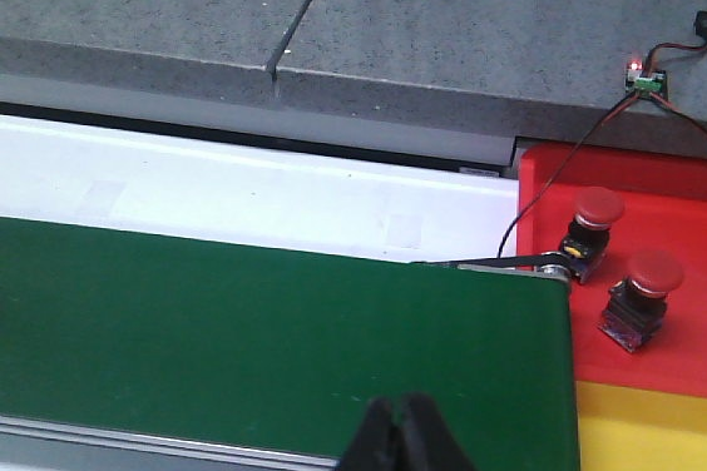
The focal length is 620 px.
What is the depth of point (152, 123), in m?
0.621
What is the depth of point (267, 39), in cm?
56.6
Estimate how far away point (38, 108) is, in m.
0.625
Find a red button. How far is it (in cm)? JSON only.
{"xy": [656, 272], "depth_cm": 42.2}
